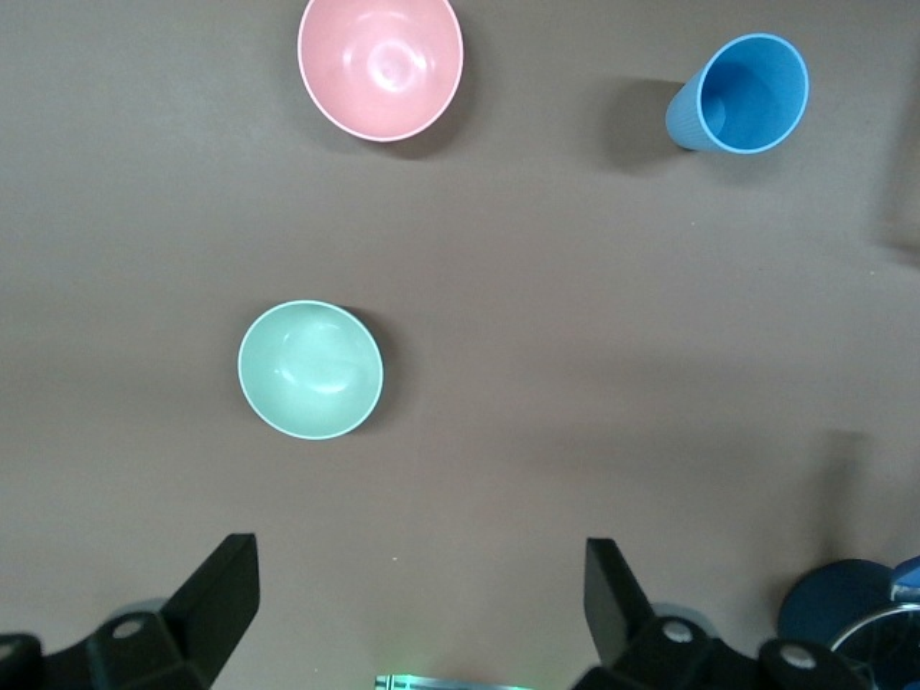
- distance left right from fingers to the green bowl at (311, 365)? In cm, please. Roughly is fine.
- 14 centimetres left.
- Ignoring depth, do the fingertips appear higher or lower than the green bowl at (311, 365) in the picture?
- Lower.
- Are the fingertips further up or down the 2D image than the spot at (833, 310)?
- Down.
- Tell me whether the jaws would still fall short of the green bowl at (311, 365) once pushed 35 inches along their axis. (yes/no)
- No.
